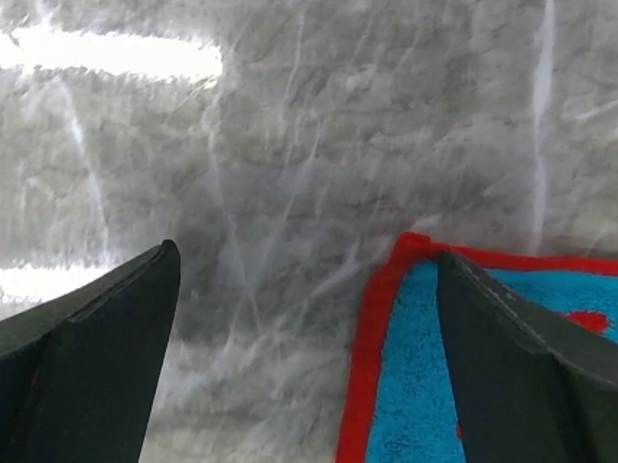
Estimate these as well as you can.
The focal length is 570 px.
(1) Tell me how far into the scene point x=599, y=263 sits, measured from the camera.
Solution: Approx. 16.6 centimeters.
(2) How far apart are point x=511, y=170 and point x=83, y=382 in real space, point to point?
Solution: Approx. 12.0 centimeters.
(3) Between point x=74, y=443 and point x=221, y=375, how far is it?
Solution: Approx. 7.6 centimeters.
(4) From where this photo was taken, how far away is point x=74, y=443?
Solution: Approx. 9.5 centimeters.
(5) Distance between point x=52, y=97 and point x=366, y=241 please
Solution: Approx. 9.1 centimeters.
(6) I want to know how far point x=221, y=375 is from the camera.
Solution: Approx. 16.9 centimeters.
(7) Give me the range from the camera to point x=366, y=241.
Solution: Approx. 16.0 centimeters.
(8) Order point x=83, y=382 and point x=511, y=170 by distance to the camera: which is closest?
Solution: Point x=83, y=382.
